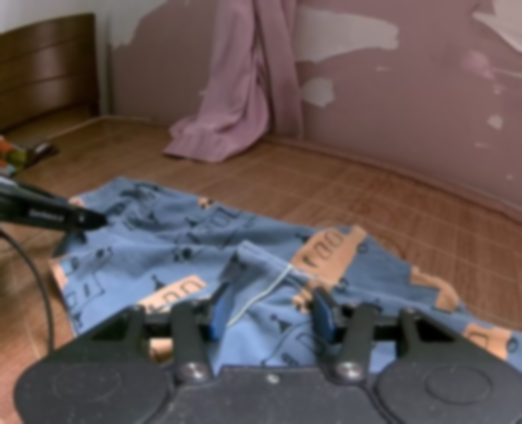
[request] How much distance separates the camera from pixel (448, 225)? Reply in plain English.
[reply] Seen from the camera, pixel (448, 225) lies at a depth of 25.0 cm.
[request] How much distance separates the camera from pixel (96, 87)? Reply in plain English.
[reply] The distance between the lens and pixel (96, 87) is 102.5 cm.
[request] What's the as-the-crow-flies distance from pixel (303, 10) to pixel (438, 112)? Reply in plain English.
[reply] As the crow flies, pixel (303, 10) to pixel (438, 112) is 32.9 cm.
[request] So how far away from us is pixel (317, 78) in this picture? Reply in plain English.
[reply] Measured from the camera, pixel (317, 78) is 47.2 cm away.
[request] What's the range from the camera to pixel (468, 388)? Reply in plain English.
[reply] The estimated depth of pixel (468, 388) from the camera is 3.6 cm.
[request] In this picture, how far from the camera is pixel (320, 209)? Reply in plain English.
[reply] In this image, the depth of pixel (320, 209) is roughly 28.1 cm.
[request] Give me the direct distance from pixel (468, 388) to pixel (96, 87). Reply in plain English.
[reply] distance from pixel (468, 388) to pixel (96, 87) is roughly 147.9 cm
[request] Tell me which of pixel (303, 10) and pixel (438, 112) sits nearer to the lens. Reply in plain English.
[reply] Of pixel (303, 10) and pixel (438, 112), the camera is closer to pixel (438, 112).
